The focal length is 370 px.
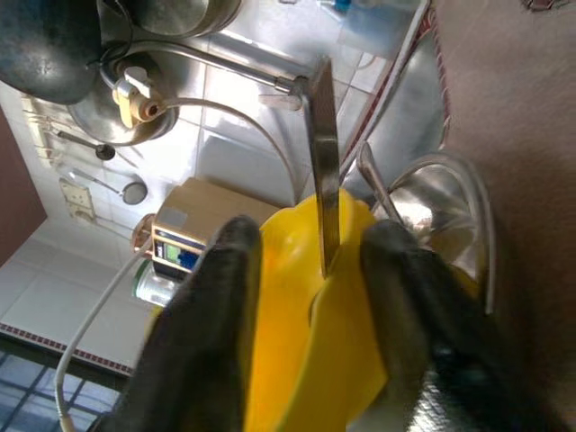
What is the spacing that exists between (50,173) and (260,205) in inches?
23.82

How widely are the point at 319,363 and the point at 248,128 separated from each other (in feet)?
2.111

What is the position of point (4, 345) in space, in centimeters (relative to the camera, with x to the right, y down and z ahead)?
(-89.2, 41.8, 113.1)

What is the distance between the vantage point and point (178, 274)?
82.1 centimetres

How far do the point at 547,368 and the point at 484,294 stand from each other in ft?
0.073

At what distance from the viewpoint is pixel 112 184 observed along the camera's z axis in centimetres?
92.3

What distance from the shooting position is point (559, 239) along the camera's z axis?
10.4 centimetres

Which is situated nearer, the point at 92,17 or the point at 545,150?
the point at 545,150

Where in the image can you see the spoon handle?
(321,162)

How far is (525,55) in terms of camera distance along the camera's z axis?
157mm

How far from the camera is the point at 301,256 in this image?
0.646 feet

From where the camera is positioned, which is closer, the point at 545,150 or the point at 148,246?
the point at 545,150

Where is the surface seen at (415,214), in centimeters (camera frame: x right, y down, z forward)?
(6.4, 0.1, 18.2)

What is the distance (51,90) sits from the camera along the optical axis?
0.516m

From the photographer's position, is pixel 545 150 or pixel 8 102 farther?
pixel 8 102

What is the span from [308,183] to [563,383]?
671 mm

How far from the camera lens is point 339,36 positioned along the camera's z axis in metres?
0.486

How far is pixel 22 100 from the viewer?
77.3 centimetres
